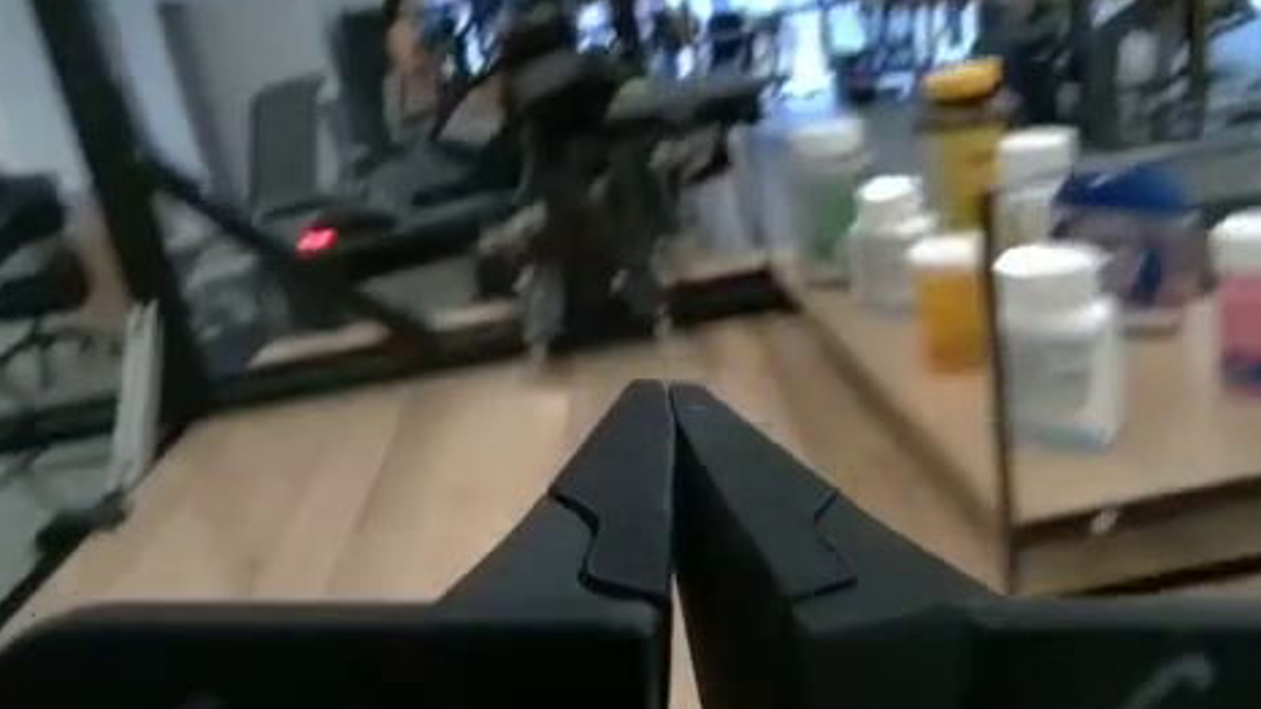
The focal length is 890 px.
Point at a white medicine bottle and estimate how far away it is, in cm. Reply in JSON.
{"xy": [897, 223], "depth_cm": 56.8}
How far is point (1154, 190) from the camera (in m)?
0.46
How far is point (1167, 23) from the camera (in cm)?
404.5
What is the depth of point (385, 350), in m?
0.78
